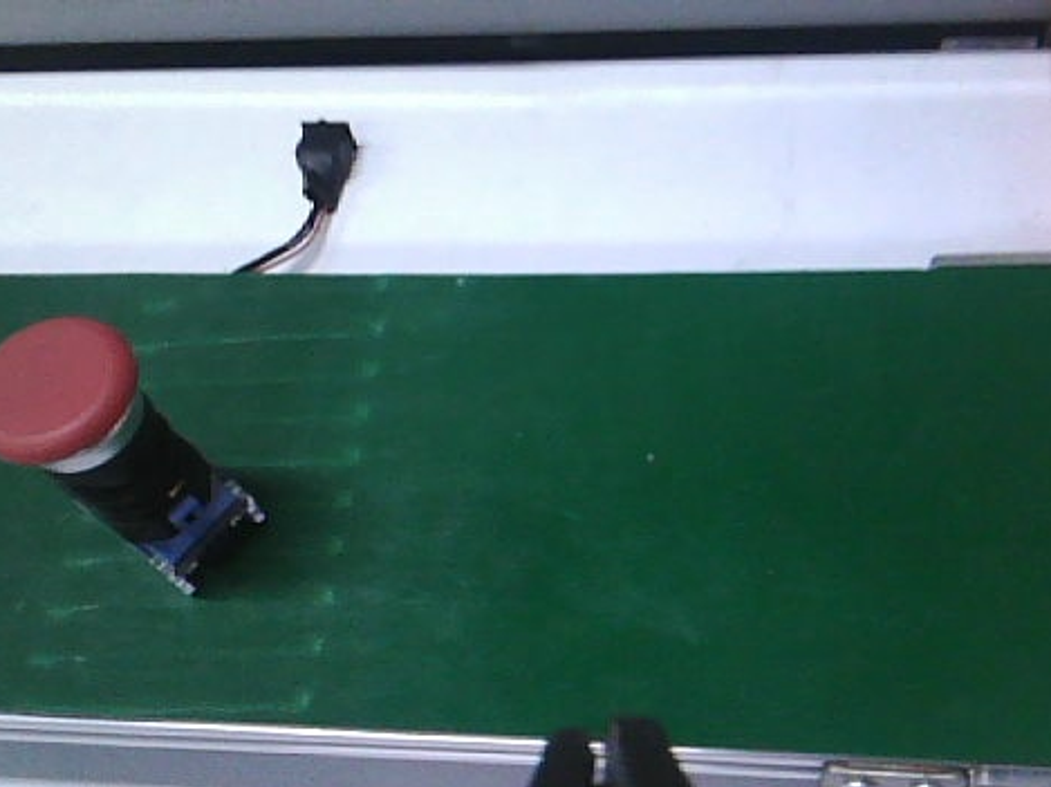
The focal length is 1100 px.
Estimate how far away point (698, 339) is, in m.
0.32
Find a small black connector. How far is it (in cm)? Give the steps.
Pixel: (328, 146)
Edge pixels: (311, 201), (335, 123)
Size in pixels = sqrt((335 - 311)**2 + (201 - 123)**2) = 82 px
True size ~ 3.5 cm
Depth = focal length * true size / size in pixels = 1100 * 3.5 / 82 = 47.0 cm
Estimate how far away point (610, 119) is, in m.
0.47
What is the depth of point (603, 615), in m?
0.29
